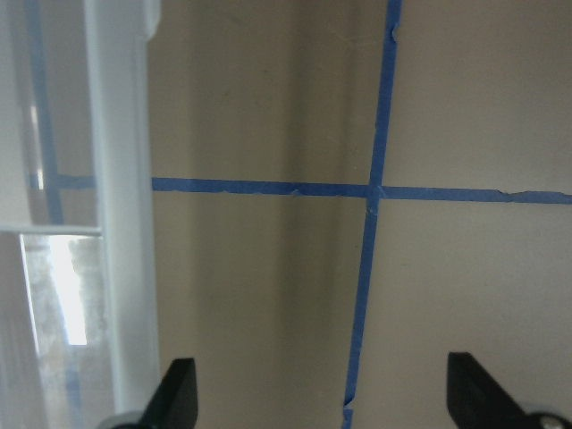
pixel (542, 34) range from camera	299 mm
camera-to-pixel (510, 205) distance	336 mm
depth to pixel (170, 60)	280 mm
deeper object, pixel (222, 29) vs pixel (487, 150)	pixel (487, 150)
